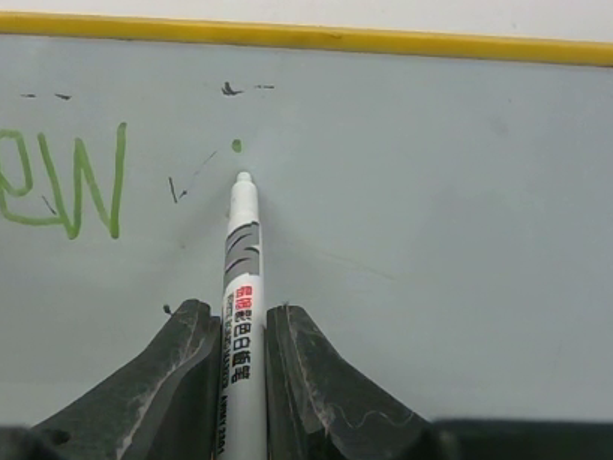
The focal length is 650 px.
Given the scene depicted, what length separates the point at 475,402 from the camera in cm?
25.6

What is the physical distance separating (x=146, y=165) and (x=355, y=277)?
82 millimetres

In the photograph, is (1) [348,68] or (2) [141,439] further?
(1) [348,68]

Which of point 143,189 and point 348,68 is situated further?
point 143,189

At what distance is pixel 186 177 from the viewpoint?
216 mm

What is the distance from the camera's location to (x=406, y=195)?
0.21 m

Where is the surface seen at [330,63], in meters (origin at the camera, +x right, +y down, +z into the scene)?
(0.007, -0.049, 0.195)

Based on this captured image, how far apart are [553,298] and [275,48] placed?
0.13 metres

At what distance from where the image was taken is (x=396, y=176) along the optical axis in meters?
0.21

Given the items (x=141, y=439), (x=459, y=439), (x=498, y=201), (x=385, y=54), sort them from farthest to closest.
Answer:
(x=498, y=201)
(x=385, y=54)
(x=141, y=439)
(x=459, y=439)

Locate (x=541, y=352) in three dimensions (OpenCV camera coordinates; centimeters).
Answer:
(8.5, 4.5, 24.2)

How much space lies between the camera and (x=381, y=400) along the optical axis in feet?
0.29

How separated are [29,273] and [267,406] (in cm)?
15.9

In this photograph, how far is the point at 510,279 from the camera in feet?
0.75

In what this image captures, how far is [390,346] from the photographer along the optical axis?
246 millimetres

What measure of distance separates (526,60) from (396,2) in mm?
363

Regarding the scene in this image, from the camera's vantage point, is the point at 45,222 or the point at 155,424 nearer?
the point at 155,424

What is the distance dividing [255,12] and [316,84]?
1.130 feet

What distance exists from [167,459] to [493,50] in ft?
0.54

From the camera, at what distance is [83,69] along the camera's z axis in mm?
199

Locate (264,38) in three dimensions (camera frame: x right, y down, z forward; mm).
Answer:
(-13, -57, 192)

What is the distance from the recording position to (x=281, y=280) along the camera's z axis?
234 mm

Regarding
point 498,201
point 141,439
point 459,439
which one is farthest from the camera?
point 498,201
